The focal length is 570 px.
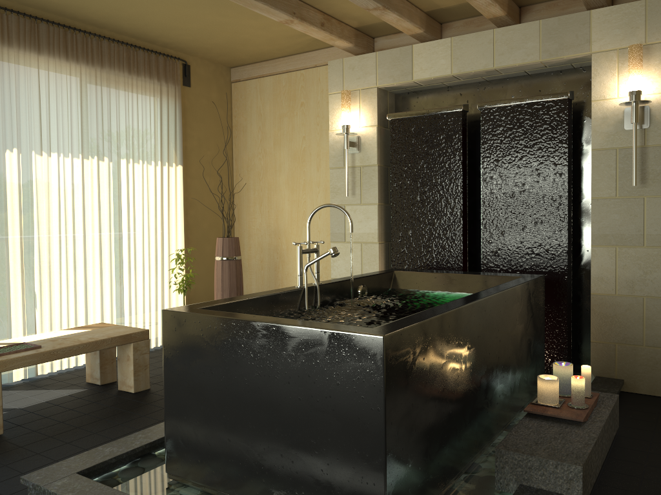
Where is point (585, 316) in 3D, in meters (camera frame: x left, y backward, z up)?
(-1.79, -4.01, -0.55)

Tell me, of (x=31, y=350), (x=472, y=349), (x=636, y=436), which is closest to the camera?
(x=472, y=349)

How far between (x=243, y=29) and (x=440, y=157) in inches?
74.9

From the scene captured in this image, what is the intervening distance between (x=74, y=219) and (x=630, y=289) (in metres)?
3.92

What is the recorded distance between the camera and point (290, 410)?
2062 millimetres

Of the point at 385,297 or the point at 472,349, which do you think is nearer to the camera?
the point at 472,349

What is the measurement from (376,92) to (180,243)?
2.21m

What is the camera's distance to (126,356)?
3749mm

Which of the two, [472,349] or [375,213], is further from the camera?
[375,213]

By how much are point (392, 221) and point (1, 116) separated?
9.42 ft

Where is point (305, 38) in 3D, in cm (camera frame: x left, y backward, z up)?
(21, -487, 171)

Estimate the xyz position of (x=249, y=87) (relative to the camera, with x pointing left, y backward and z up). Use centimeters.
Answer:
(80, -566, 150)

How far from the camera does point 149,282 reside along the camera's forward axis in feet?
16.2

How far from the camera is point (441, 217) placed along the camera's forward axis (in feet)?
14.0

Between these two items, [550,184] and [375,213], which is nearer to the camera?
[550,184]

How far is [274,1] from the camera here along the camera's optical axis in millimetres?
3762

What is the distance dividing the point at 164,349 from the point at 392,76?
2900 mm

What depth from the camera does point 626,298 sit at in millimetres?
3590

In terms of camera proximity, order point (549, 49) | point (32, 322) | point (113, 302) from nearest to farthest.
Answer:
point (549, 49), point (32, 322), point (113, 302)

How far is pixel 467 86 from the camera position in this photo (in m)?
4.42

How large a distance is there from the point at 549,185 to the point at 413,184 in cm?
100

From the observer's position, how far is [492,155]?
4.04 meters

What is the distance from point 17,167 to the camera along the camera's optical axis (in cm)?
399
